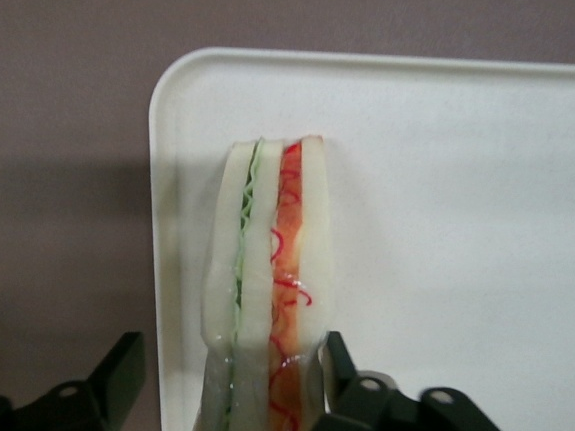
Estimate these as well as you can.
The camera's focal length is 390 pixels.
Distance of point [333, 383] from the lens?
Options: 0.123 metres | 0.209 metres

0.123 metres

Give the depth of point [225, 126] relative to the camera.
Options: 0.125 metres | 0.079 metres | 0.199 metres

0.199 metres

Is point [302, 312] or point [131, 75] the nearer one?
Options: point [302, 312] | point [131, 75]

point [302, 312]

